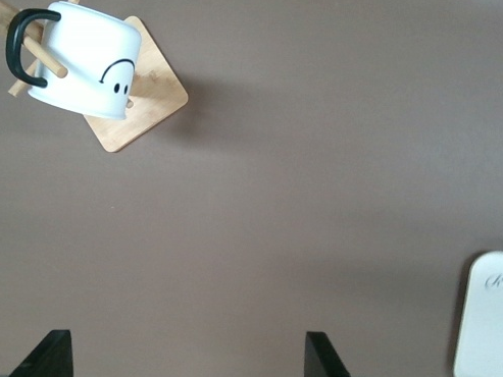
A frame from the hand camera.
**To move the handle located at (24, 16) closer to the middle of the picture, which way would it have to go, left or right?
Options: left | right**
right

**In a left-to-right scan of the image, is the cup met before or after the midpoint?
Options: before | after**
before

